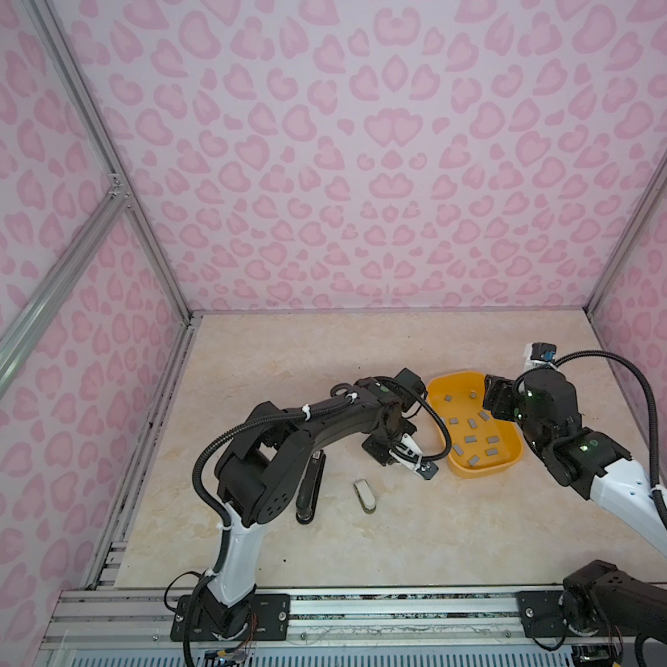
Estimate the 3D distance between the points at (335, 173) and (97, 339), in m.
0.626
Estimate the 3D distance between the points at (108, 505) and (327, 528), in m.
0.489
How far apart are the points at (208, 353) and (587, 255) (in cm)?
104.8
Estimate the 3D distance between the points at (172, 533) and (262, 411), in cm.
48.8
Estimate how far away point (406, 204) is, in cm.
102.2
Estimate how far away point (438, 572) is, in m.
0.803
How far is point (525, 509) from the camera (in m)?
0.874
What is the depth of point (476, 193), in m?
0.998
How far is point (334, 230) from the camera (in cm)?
107.3
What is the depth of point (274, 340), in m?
1.184
